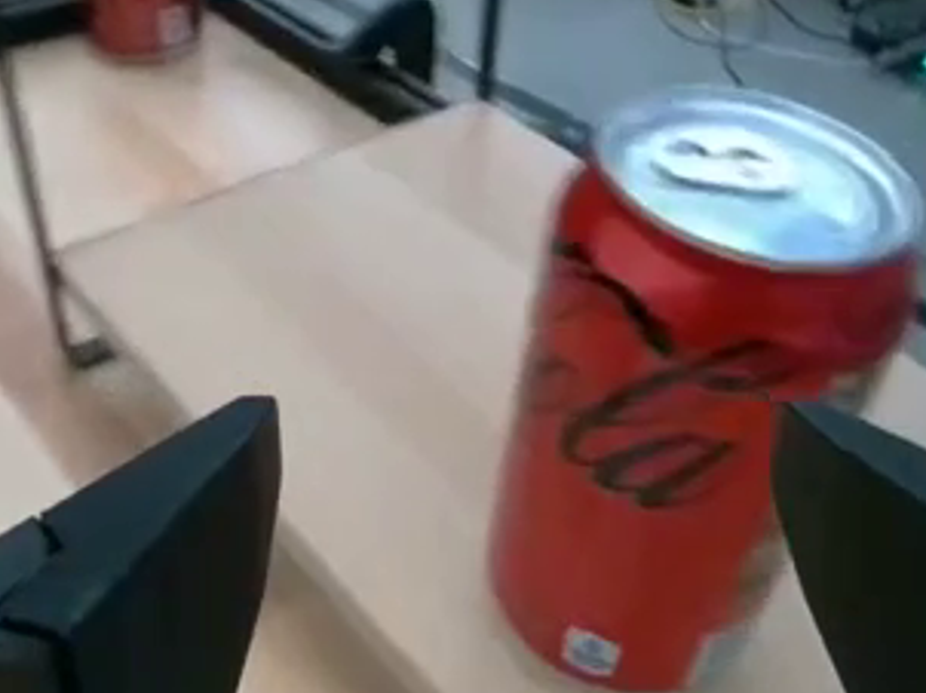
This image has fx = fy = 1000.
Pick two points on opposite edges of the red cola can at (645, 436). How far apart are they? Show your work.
Actual size ≈ 13.1 cm
Endpoints: (537, 654), (809, 111)
Size in the image = √((809 - 537)² + (654 - 111)²) = 607 px
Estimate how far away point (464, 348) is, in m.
0.309
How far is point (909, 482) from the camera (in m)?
0.082
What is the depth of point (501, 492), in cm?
22.3
